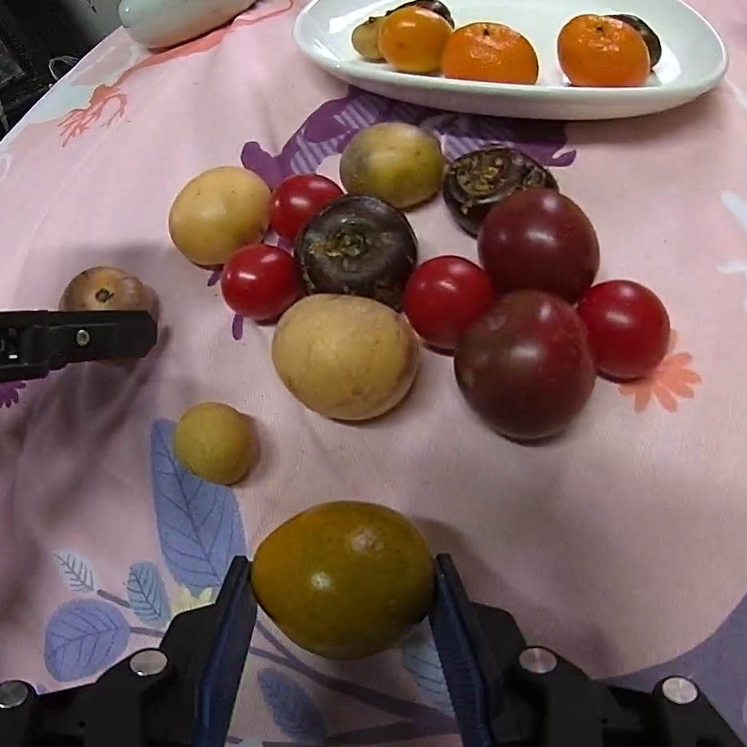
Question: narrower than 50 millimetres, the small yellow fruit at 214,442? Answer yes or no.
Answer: Yes.

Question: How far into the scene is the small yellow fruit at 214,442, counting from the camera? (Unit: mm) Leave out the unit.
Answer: 147

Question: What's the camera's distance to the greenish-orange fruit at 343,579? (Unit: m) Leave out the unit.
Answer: 0.097

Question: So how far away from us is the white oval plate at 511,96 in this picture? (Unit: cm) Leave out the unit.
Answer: 15.0

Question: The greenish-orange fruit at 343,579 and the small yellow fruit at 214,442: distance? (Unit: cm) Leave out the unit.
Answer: 6.9

